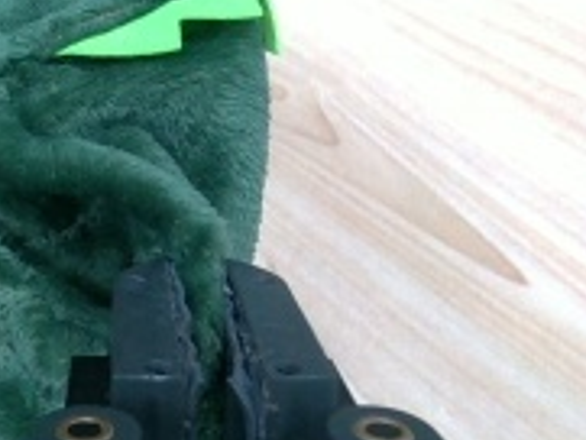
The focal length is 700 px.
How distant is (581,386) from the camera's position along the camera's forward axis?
0.214 meters

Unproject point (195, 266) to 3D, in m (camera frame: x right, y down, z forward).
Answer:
(-0.014, 0.007, 0.099)

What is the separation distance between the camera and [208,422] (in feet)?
0.298

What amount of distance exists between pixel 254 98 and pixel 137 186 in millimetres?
31

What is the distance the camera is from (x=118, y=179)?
0.099m

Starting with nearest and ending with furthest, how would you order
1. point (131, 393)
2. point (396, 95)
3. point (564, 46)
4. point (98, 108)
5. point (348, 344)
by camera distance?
point (131, 393), point (98, 108), point (348, 344), point (396, 95), point (564, 46)

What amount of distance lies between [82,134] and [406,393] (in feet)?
0.423

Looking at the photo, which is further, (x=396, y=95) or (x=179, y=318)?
(x=396, y=95)

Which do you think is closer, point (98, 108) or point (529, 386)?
point (98, 108)

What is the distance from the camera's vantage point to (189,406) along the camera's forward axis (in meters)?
0.077

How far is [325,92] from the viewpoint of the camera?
0.257 meters

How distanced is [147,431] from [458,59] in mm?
225

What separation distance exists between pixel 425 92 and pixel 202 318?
185 mm

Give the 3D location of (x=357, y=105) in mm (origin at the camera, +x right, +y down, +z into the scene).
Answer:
(20, -39, 256)

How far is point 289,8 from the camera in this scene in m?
0.277

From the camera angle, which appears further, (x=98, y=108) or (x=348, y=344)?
(x=348, y=344)

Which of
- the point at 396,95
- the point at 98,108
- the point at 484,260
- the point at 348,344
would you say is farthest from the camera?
the point at 396,95

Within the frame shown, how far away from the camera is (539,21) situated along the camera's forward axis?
28.8 centimetres

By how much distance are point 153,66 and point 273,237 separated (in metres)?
0.111

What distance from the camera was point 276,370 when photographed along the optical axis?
0.265 ft

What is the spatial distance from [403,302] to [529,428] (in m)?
0.047

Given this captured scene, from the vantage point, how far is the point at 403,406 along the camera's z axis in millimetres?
202

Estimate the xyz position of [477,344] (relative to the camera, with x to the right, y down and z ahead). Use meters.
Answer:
(0.051, 0.036, 0.216)
